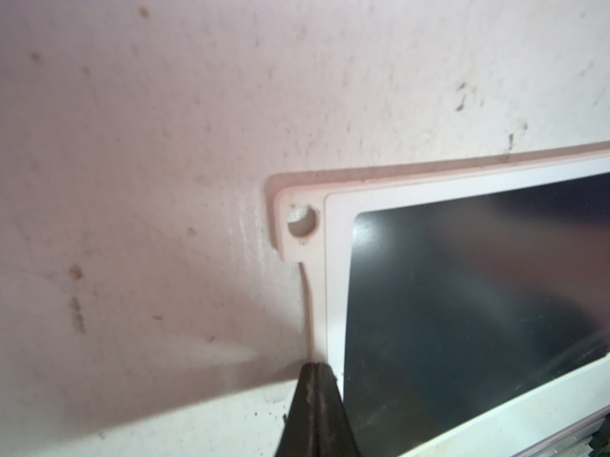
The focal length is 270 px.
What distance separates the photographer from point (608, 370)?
0.695 ft

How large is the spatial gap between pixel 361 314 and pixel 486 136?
0.211ft

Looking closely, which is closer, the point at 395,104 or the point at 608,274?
the point at 395,104

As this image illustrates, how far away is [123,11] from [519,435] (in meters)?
0.314

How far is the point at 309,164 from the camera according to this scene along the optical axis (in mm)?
66

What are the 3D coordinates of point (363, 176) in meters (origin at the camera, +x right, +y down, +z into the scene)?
(0.016, -0.013, 0.072)

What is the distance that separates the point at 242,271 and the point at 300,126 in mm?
38

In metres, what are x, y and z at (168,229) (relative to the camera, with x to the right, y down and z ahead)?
(-0.031, 0.000, 0.063)

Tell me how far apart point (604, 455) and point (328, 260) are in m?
0.442

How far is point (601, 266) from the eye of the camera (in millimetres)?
123

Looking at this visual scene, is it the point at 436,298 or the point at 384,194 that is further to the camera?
the point at 436,298

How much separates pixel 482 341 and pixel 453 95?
10.3 centimetres

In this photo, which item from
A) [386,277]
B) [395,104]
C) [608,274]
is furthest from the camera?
[608,274]

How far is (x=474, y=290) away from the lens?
0.102m

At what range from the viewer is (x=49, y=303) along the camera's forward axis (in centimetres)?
6.1

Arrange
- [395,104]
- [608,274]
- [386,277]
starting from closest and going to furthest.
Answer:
[395,104], [386,277], [608,274]

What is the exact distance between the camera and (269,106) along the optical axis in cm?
5.8

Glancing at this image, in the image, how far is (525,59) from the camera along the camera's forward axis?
2.86 inches

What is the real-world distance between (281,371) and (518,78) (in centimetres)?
11.2

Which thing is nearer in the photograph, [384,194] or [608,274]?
[384,194]

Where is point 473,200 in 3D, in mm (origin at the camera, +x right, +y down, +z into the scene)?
(53, -8, 83)

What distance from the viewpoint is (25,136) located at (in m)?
0.049

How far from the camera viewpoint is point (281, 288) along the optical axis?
79mm
